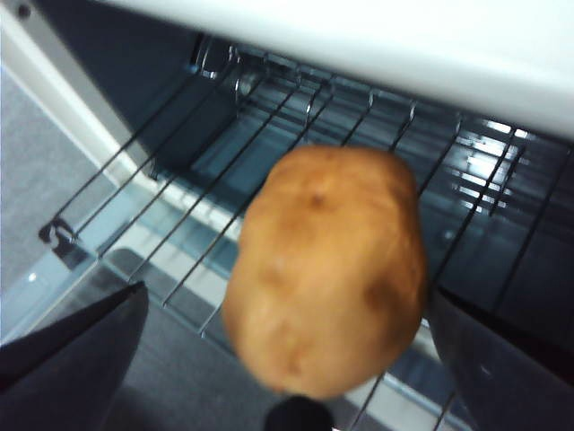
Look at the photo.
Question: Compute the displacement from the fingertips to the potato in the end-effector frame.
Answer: 0.9 centimetres to the right / 1.8 centimetres up / 1.7 centimetres back

